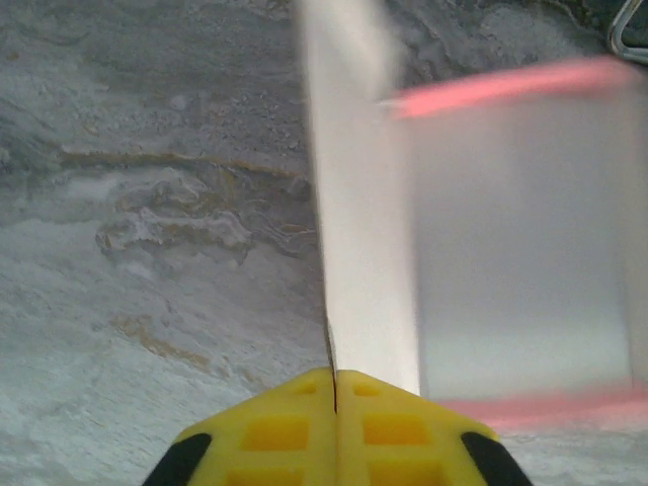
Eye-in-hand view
In this image, the depth of pixel (x=583, y=99) is roughly 25.8 centimetres.
The image puts pixel (x=477, y=169) at a depth of 25.9 centimetres.
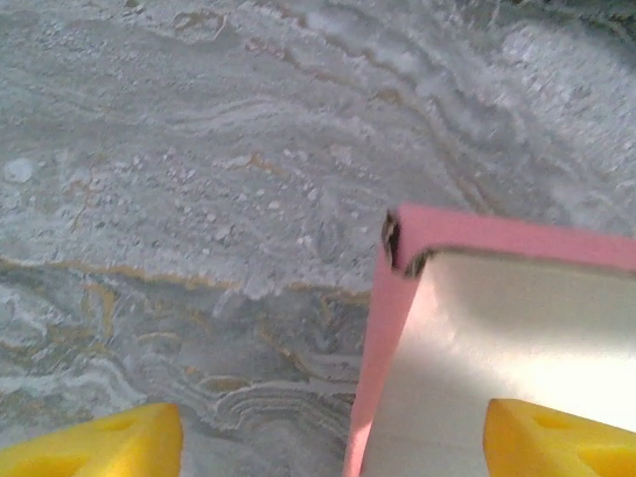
In this image, the depth of pixel (x=169, y=166) is roughly 18.2 centimetres.
The image puts pixel (x=104, y=120) at a depth of 18.6 centimetres.
